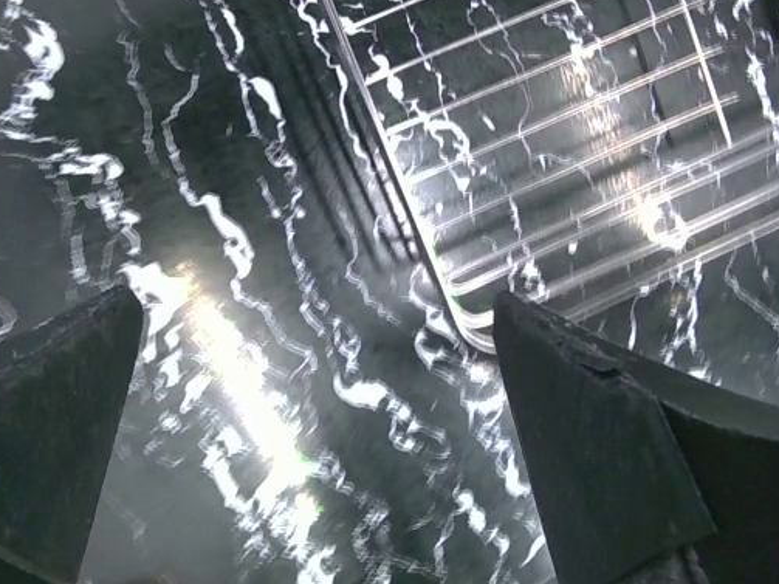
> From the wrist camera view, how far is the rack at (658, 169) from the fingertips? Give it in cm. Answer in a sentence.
The rack at (658, 169) is located 31.7 cm from the end effector's fingertips.
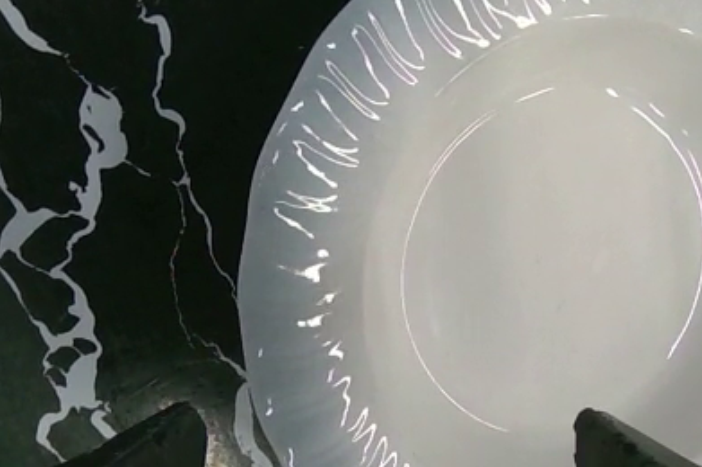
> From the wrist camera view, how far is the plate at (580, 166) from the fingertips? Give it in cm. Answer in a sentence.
The plate at (580, 166) is located 11.1 cm from the end effector's fingertips.
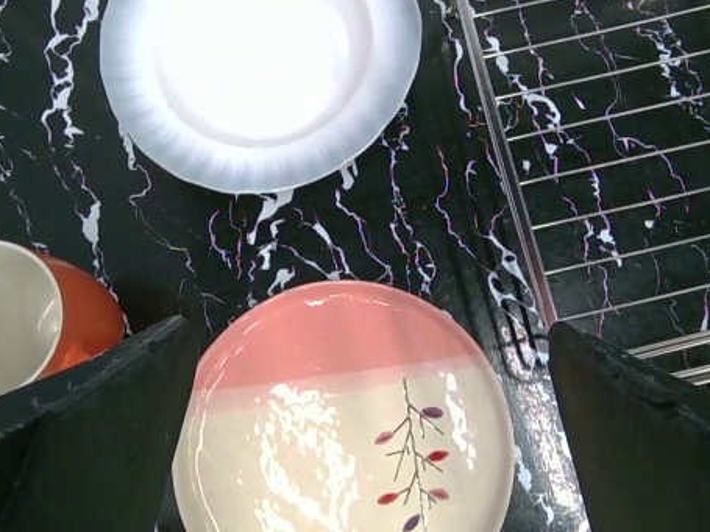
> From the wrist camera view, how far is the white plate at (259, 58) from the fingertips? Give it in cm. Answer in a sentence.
The white plate at (259, 58) is located 31.8 cm from the end effector's fingertips.
